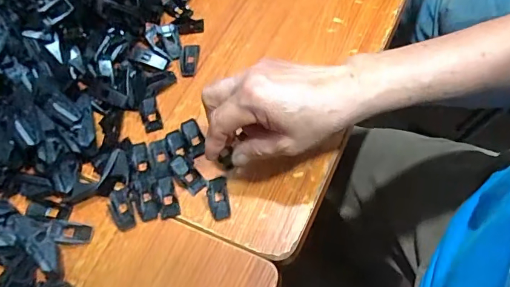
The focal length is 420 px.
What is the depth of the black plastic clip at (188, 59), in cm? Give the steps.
Edge pixels: (192, 44), (186, 77)
True size ≈ 3.7 cm
Size in pixels = sqrt((192 - 186)^2 + (77 - 44)^2) = 34 px
Depth = focal length * true size / size in pixels = 420 * 3.7 / 34 = 45.7 cm
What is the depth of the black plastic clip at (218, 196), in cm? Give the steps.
Edge pixels: (215, 177), (222, 221)
True size ≈ 4.1 cm
Size in pixels = sqrt((222 - 215)^2 + (221 - 177)^2) = 45 px
Depth = focal length * true size / size in pixels = 420 * 4.1 / 45 = 38.3 cm
